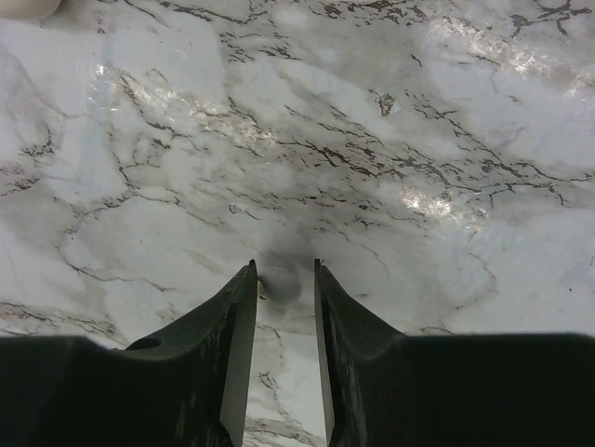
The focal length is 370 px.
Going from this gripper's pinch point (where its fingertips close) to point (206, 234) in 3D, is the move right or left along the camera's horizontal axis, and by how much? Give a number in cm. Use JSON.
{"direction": "left", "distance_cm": 3.4}

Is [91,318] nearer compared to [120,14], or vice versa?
[120,14]

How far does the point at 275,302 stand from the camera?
0.168 meters

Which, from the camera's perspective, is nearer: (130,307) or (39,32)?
(39,32)

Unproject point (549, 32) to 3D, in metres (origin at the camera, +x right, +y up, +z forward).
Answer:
(0.073, 0.056, 0.105)

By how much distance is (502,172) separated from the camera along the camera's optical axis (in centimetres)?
12.6

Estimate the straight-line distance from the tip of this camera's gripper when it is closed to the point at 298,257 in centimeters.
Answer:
1.0

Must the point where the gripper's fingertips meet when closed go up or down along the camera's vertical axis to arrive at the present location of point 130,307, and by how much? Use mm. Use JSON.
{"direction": "down", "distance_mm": 22}

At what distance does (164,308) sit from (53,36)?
0.122 metres

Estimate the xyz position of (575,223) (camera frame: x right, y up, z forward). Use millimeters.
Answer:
(100, 1, 131)

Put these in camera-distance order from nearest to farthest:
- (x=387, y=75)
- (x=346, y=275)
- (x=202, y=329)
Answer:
(x=202, y=329) → (x=387, y=75) → (x=346, y=275)

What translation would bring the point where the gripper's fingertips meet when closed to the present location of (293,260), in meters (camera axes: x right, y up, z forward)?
(0.003, 0.005, 0.007)

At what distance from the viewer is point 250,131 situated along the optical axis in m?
0.132

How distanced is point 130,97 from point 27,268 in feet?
0.373

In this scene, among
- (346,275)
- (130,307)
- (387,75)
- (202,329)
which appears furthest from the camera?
(130,307)

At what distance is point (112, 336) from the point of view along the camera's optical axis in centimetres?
19.7

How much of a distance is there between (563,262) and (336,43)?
0.385 feet

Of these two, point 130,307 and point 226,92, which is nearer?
point 226,92

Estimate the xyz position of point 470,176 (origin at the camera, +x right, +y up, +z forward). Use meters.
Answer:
(0.060, 0.017, 0.128)

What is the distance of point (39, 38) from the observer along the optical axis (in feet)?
0.415

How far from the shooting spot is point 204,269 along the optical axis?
0.543 feet

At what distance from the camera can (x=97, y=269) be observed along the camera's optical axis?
175 mm

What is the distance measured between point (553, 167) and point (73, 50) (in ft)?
0.561

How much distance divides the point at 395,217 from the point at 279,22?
0.079 meters

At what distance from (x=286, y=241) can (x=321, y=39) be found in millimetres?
76

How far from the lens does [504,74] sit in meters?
0.112

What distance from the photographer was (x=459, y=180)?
0.129m
